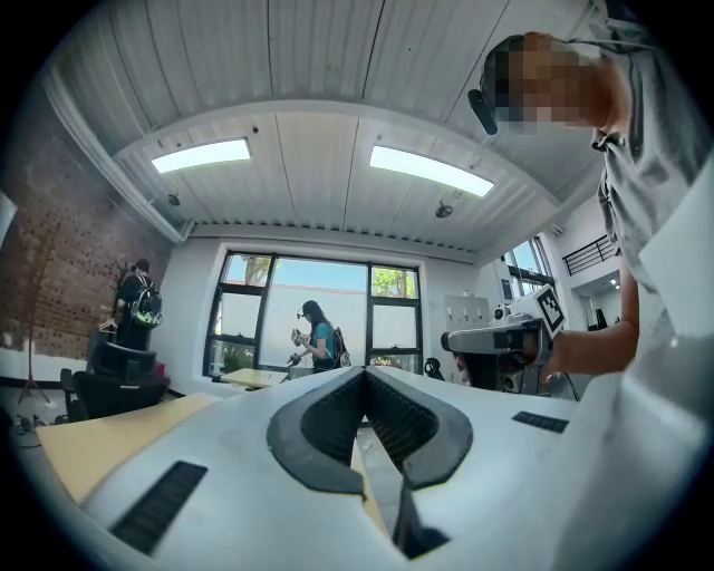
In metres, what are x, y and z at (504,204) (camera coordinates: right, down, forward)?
(1.985, -1.135, 1.766)

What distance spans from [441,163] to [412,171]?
0.809ft

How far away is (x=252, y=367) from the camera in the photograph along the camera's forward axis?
2.14 m

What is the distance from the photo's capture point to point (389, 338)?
269.8cm

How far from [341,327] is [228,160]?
8.171 feet

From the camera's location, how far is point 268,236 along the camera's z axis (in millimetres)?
2396

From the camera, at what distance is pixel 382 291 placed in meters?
2.90

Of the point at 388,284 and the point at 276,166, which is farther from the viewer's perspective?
the point at 388,284

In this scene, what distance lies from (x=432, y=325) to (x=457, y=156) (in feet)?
7.57

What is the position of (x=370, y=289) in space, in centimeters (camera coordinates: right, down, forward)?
(18.6, 4.0, 286.9)

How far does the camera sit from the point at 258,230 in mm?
2368

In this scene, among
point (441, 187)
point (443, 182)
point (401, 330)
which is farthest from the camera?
point (401, 330)

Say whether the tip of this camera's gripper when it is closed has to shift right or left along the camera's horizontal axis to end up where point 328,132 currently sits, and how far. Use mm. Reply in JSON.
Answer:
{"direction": "left", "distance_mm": 287}

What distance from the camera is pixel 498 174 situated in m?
1.37

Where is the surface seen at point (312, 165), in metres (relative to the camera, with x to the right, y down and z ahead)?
(-0.490, -1.268, 1.507)

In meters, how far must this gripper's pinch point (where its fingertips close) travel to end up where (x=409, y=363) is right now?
2.92

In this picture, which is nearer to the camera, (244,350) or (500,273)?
(244,350)

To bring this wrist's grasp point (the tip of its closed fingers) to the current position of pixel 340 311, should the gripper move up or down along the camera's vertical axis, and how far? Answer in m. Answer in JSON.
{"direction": "down", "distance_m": 0.344}

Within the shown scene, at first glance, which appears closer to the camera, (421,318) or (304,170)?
(304,170)

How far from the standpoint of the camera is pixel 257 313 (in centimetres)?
239.4

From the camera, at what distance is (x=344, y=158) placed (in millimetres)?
1449

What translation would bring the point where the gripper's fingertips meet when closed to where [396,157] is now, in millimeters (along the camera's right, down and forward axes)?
(275, -1056, 998)

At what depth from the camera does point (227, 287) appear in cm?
235.8

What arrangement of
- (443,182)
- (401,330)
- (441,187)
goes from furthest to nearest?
(401,330)
(441,187)
(443,182)

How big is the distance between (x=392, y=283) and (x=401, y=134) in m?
2.23

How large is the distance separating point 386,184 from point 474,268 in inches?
101.61

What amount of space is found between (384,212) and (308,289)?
5.435ft
